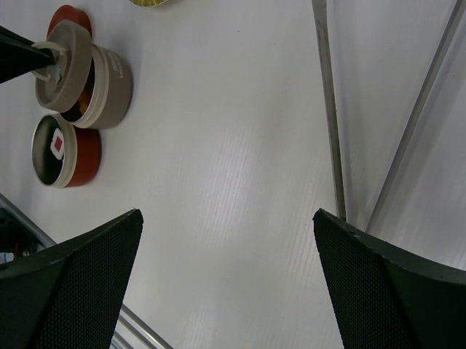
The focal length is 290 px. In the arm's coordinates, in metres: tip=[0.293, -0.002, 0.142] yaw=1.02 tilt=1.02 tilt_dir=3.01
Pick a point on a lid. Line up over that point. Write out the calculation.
Lid: at (59, 91)
Going straight down, the gripper lands at: (307, 201)
Gap right in the image ≈ -0.284 m
Gap up in the image ≈ 0.128 m
Image right, in the arm's axes = (cos(yaw), sin(yaw)) = (cos(1.02), sin(1.02)) = (0.523, 0.852)
Image up, in the arm's axes = (-sin(yaw), cos(yaw)) = (-0.852, 0.523)
Move = gap right × image right + gap up × image up = -0.284 × (0.523, 0.852) + 0.128 × (-0.852, 0.523) = (-0.258, -0.175) m
Goal = tip + move = (0.293, -0.002) + (-0.258, -0.175) = (0.035, -0.177) m
Length of the move = √((-0.258)² + (-0.175)²) = 0.312 m
Lined up before the move (within 0.02 m)? 0.312 ≥ 0.02, so no
